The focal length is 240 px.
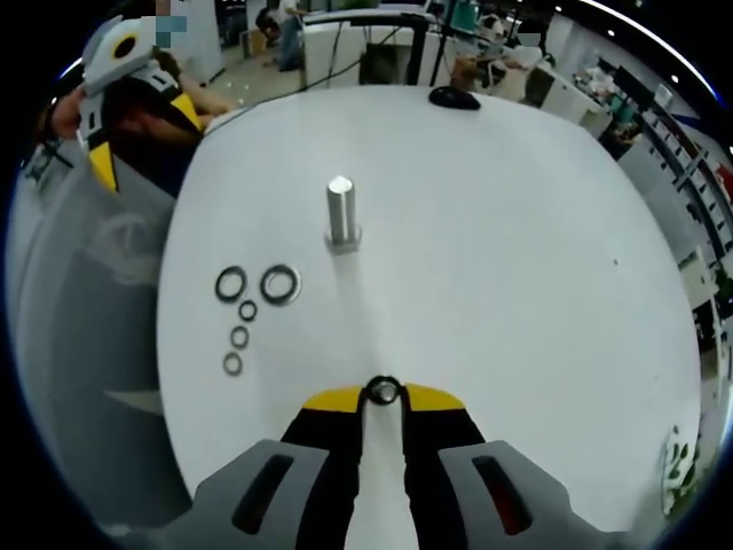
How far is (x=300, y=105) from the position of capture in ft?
1.083

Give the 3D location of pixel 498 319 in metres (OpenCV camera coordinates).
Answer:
(0.108, 0.035, 0.189)

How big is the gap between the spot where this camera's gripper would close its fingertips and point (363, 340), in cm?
5.5

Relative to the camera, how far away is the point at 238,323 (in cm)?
17.4

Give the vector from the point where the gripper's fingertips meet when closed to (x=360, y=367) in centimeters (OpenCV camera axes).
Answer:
(-1.5, 0.2, 4.2)

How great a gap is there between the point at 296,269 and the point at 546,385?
0.248m

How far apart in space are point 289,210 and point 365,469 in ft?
0.779

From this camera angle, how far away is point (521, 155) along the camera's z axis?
314 mm

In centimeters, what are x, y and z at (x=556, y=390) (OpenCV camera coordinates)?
(16.9, 10.4, 16.1)

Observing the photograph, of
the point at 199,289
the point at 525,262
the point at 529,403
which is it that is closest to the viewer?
the point at 529,403

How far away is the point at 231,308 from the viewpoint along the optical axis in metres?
0.179

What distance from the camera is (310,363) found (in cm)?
16.6

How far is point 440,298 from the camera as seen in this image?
0.639ft

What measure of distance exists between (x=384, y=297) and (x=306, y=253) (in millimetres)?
78

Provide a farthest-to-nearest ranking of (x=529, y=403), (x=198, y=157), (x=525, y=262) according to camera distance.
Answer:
(x=198, y=157), (x=525, y=262), (x=529, y=403)

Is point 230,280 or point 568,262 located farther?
point 568,262

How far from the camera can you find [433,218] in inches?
9.11

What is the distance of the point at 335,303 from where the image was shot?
0.616 ft

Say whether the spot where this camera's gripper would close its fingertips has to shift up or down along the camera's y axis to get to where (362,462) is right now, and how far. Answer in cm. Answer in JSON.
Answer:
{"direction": "down", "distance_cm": 6.8}

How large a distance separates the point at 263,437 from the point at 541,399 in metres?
0.231

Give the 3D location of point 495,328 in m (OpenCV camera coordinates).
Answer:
(0.102, 0.042, 0.186)

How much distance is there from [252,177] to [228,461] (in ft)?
0.966

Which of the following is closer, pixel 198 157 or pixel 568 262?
pixel 568 262

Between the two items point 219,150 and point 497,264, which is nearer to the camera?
point 497,264

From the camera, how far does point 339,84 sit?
1.562 meters

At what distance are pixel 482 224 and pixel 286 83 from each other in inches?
124.25

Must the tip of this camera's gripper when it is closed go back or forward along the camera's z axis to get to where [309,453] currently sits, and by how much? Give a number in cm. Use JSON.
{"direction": "back", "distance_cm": 7.2}
